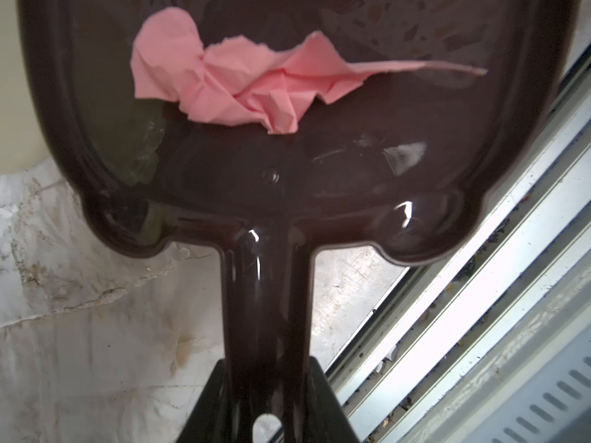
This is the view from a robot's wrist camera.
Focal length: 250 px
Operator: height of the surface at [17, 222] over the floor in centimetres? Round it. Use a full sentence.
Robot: The surface at [17, 222] is 0 cm above the floor.
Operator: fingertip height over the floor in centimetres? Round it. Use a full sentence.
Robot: To bring its tips level with the floor, the hand must descend 9 cm.
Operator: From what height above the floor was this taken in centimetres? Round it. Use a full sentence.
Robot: The lens's height over the floor is 18 cm.
